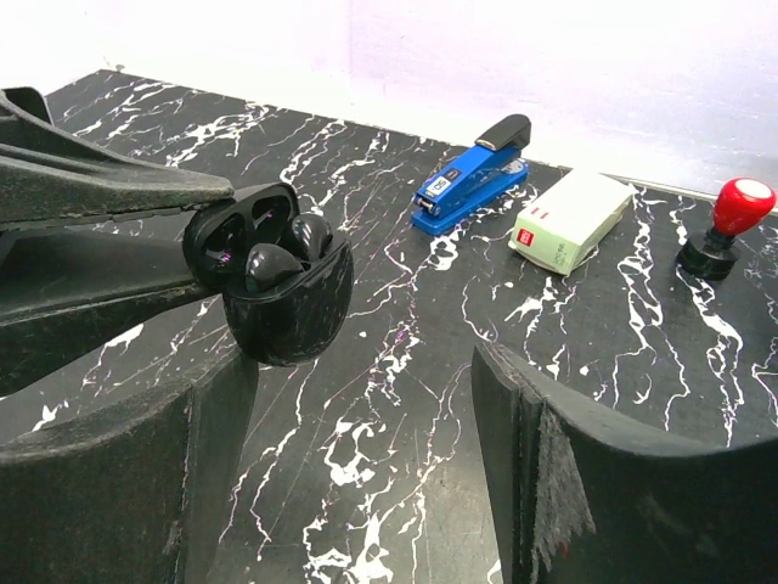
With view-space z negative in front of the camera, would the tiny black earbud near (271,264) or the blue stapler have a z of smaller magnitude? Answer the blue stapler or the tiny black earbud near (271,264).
the tiny black earbud
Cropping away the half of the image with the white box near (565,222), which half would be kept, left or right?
left
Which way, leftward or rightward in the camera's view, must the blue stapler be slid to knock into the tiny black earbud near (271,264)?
leftward
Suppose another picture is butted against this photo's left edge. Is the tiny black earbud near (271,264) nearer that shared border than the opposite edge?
yes
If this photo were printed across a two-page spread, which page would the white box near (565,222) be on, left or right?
right
